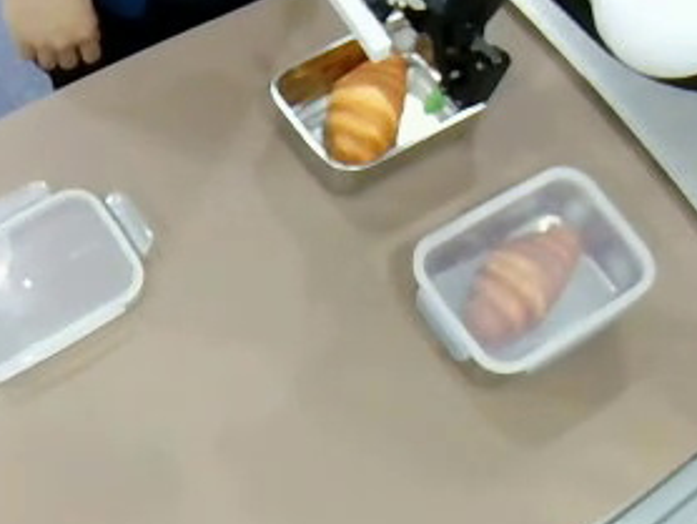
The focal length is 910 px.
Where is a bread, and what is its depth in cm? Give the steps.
Location: (367, 99)
Endpoints: (329, 100), (400, 114)
Apparent size = √((400 − 329)² + (114 − 100)²) = 72 px
True size ≈ 6.5 cm
Depth = focal length × true size ÷ apparent size = 910 × 6.5 ÷ 72 = 82.2 cm
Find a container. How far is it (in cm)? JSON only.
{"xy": [613, 274], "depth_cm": 74.0}
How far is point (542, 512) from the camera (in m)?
0.694
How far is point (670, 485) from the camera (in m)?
0.834
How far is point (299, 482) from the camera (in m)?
0.708
